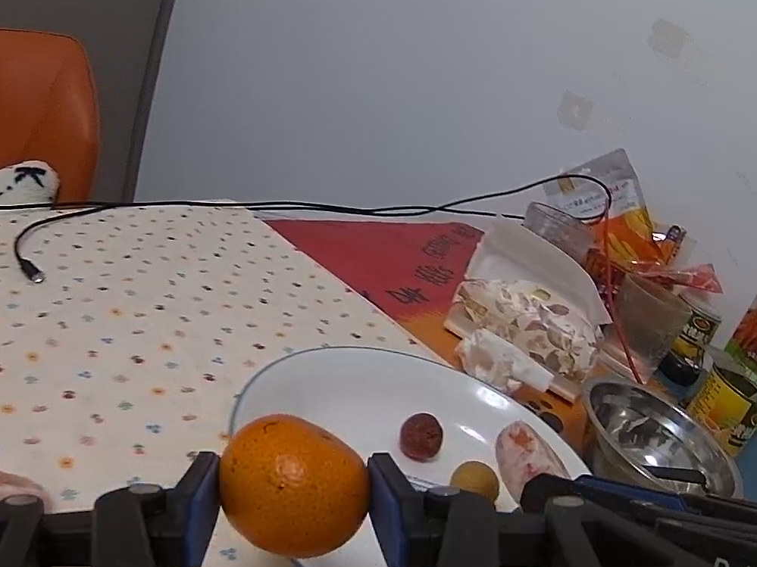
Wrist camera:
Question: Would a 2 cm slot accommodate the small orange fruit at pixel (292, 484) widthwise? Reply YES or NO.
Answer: NO

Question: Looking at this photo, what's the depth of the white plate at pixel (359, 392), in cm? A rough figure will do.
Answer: Estimated at 33 cm.

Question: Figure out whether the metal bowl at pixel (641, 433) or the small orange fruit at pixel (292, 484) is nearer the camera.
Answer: The small orange fruit is closest.

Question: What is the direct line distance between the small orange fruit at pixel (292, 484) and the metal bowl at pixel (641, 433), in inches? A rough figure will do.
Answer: I get 14 in.

